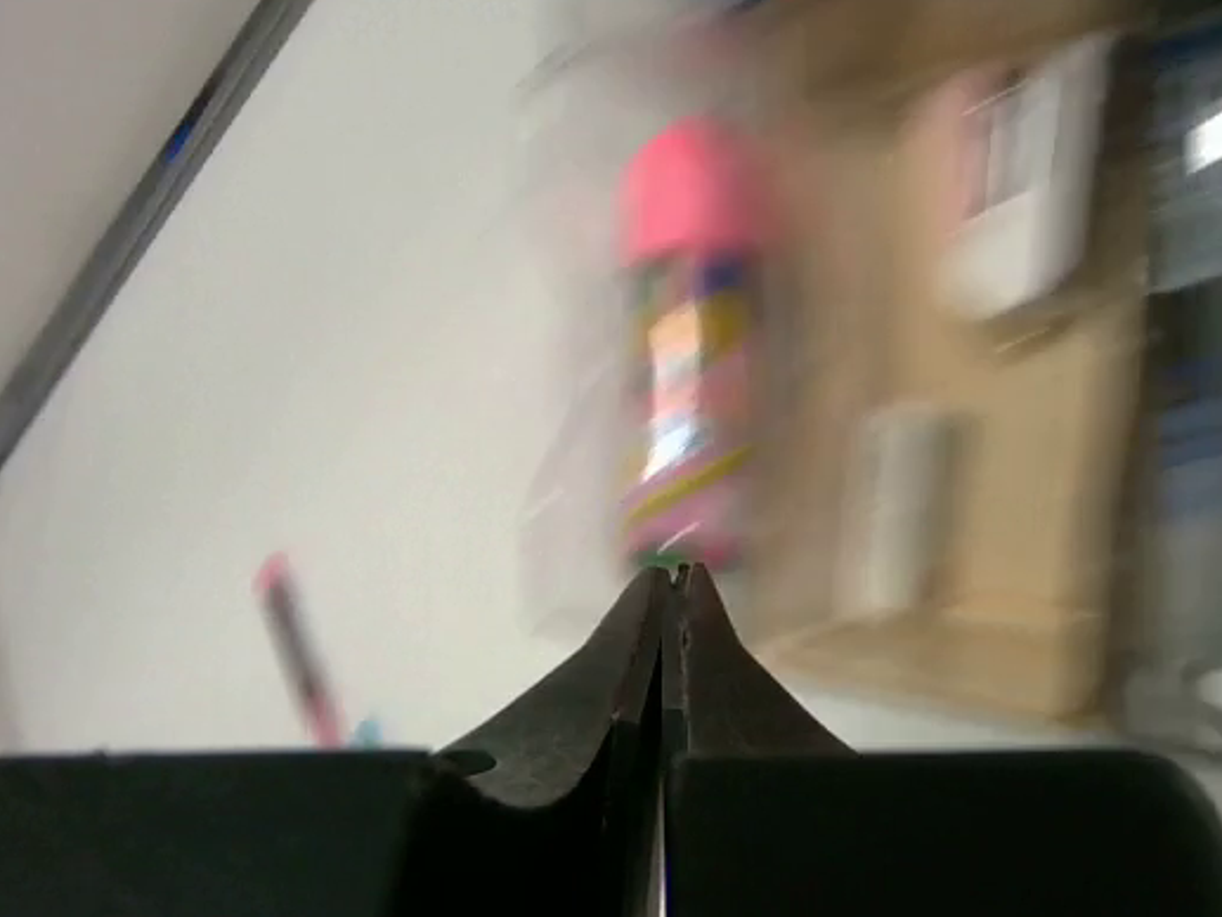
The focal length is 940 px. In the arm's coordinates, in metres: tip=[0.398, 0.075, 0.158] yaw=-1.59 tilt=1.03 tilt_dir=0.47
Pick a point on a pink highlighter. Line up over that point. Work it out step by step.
Pink highlighter: at (691, 185)
Spot straight below the gripper: (988, 524)
Offset right in the picture ≈ -0.069 m
Offset up in the picture ≈ 0.094 m
Picture right, in the arm's axes = (cos(yaw), sin(yaw)) = (cos(-1.59), sin(-1.59)) = (-0.019, -1.000)
Picture up, in the arm's axes = (-sin(yaw), cos(yaw)) = (1.000, -0.019)
Move = offset right × picture right + offset up × picture up = -0.069 × (-0.019, -1.000) + 0.094 × (1.000, -0.019) = (0.095, 0.067) m
New position = tip + move = (0.398, 0.075) + (0.095, 0.067) = (0.493, 0.142) m
Length of the move = √(0.095² + 0.067²) = 0.116 m
Lined up to begin with (within 0.02 m)? 0.116 ≥ 0.02, so no
